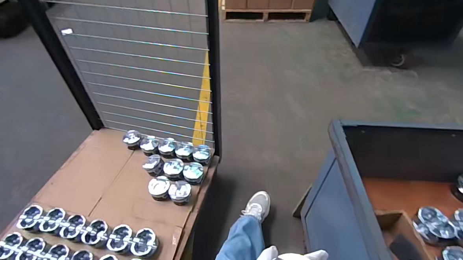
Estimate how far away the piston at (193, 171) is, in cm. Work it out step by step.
Edge pixels: (193, 162), (193, 184)
True size: about 9.8 cm
Apparent size = 184 - 162 = 22 px
Focal length: about 250 px
Depth = focal length * true size / apparent size = 250 * 9.8 / 22 = 111.4 cm
